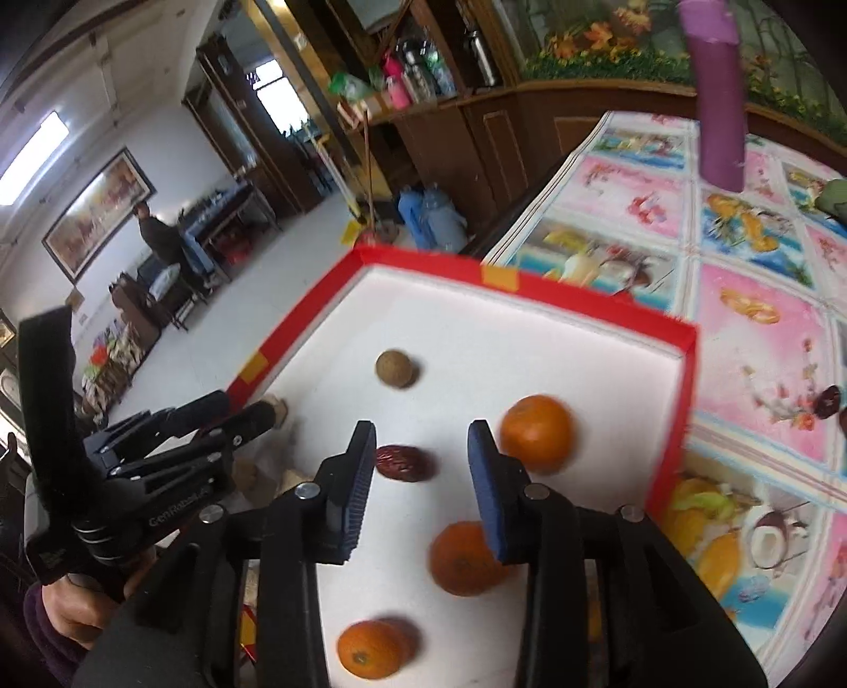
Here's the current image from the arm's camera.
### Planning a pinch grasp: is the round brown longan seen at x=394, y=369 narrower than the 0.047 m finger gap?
yes

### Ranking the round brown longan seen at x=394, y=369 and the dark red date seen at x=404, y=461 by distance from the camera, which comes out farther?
the round brown longan

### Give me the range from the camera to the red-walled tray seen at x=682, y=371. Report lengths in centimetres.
roughly 12.9 cm

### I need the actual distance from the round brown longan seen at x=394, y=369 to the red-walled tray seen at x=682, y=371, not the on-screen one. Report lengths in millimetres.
roughly 159 mm

